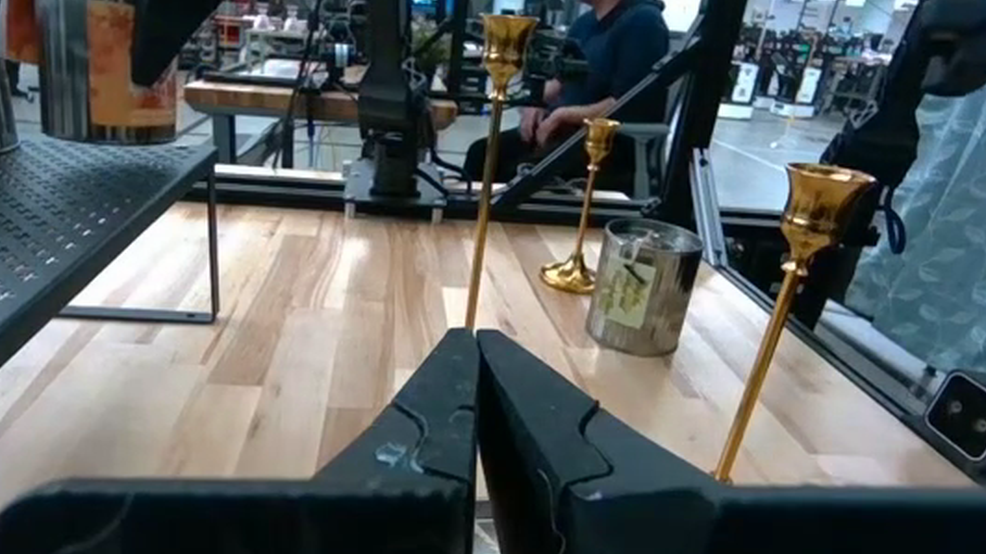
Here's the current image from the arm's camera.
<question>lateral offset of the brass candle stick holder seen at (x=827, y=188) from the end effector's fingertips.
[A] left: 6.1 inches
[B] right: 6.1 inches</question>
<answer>[B] right: 6.1 inches</answer>
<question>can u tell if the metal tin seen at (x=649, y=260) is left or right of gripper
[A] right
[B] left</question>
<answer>[A] right</answer>
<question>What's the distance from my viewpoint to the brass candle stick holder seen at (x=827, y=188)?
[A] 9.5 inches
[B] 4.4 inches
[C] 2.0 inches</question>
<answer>[A] 9.5 inches</answer>
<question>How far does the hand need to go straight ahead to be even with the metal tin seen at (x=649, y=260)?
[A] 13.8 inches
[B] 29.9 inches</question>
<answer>[A] 13.8 inches</answer>
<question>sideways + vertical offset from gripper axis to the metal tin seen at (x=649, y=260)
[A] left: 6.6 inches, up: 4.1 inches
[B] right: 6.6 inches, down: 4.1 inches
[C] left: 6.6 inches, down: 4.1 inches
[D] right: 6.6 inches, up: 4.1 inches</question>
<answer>[B] right: 6.6 inches, down: 4.1 inches</answer>
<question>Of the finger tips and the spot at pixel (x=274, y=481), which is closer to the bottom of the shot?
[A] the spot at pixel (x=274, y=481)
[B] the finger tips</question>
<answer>[A] the spot at pixel (x=274, y=481)</answer>
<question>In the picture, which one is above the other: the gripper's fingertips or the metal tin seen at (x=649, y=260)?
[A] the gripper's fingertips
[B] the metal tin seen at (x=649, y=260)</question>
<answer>[B] the metal tin seen at (x=649, y=260)</answer>
